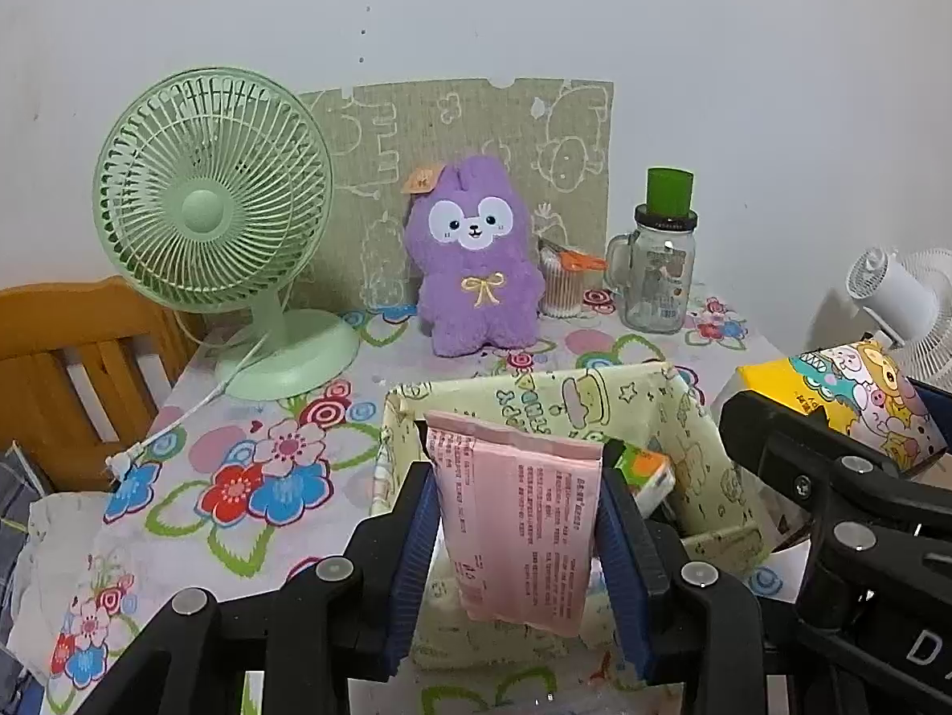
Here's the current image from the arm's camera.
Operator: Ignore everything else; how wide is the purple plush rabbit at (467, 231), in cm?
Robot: About 11.9 centimeters across.
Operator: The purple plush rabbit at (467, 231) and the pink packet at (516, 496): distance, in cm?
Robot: Close to 42.9 centimeters.
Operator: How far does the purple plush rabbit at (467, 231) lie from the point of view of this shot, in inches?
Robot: About 19.8 inches from the camera.
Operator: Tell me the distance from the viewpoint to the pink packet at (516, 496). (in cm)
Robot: That's 10.5 centimeters.
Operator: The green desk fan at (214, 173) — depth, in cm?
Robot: Close to 30.7 centimeters.
